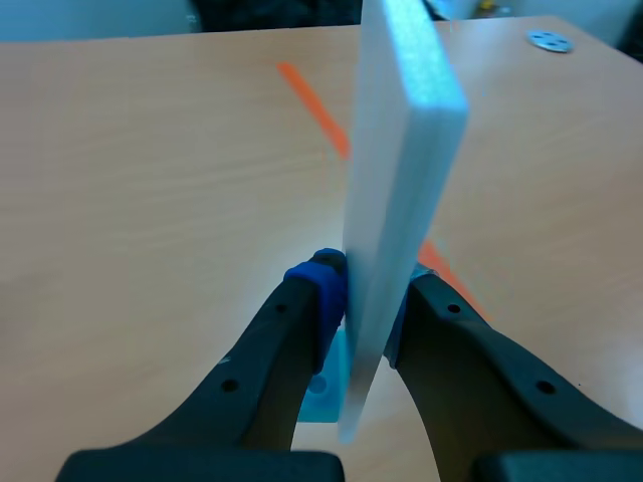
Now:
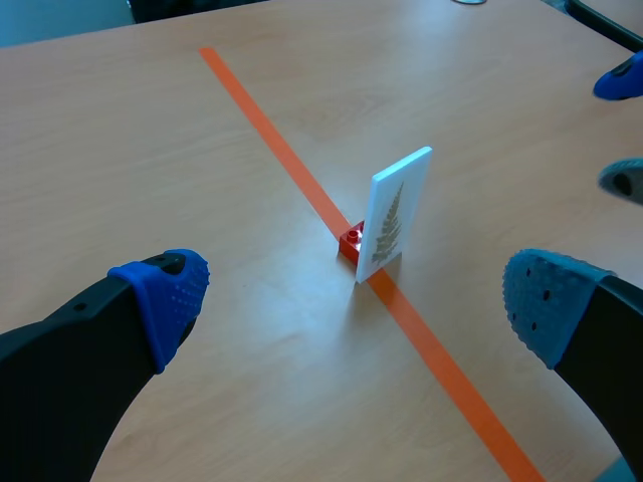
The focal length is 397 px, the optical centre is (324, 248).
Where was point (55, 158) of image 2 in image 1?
[114, 161]
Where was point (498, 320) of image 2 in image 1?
out of view
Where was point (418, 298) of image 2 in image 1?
hidden
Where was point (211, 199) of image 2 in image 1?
[292, 228]
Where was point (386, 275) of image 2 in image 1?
hidden
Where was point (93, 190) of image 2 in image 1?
[155, 202]
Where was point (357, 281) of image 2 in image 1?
hidden
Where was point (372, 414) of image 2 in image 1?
out of view
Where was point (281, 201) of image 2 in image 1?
hidden
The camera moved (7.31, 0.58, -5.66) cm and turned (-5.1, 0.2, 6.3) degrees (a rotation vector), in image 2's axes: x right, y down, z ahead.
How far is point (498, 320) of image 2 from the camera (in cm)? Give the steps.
In image 1: out of view, so can't triangulate
Depth ~ 30.8 cm
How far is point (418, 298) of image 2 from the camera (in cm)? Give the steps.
In image 1: hidden, so can't triangulate
Depth ~ 31.5 cm
